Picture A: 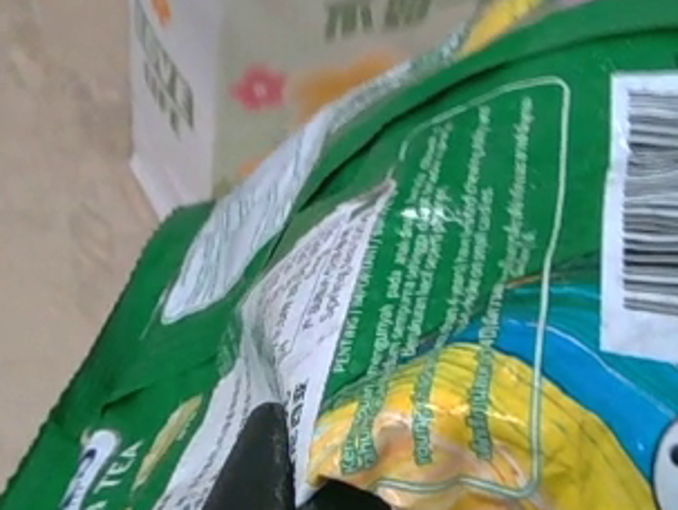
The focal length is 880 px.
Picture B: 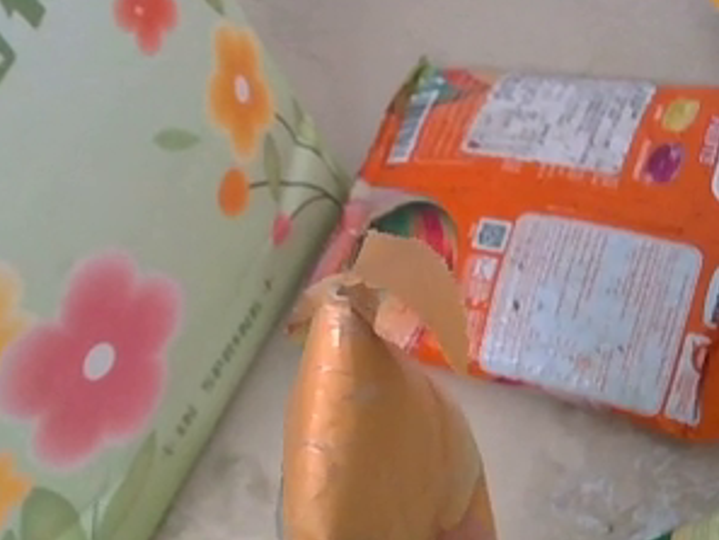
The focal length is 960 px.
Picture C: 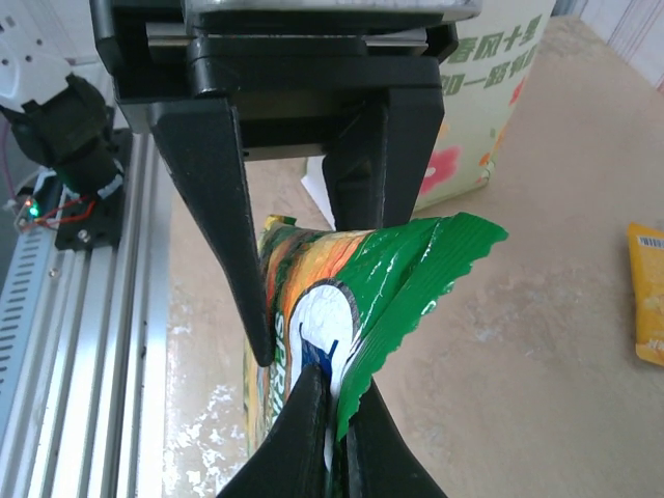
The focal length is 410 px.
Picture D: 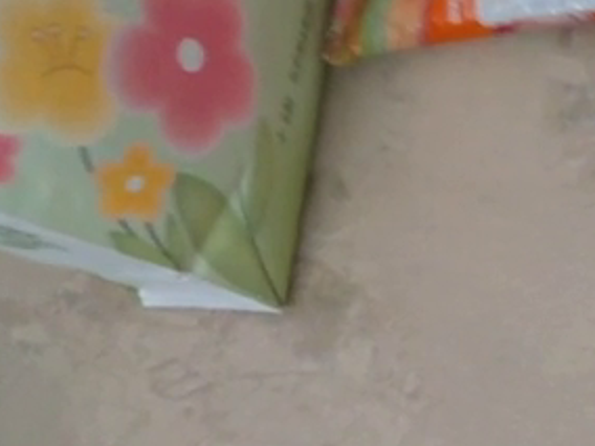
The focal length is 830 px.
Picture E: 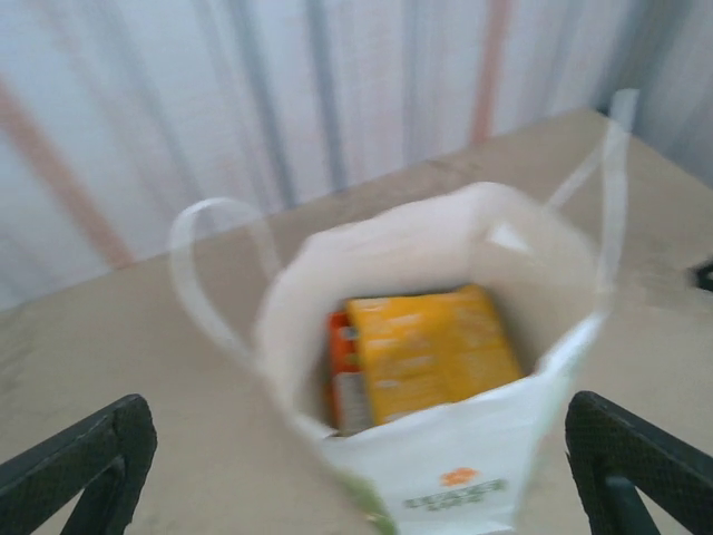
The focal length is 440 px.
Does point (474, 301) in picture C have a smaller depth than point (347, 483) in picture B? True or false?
false
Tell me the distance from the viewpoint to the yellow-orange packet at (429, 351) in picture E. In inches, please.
about 14.0 inches
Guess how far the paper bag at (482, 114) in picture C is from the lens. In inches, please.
about 14.2 inches
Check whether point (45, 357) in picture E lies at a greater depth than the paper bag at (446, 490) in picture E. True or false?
true
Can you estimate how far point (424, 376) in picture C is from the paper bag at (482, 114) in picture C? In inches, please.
about 9.4 inches
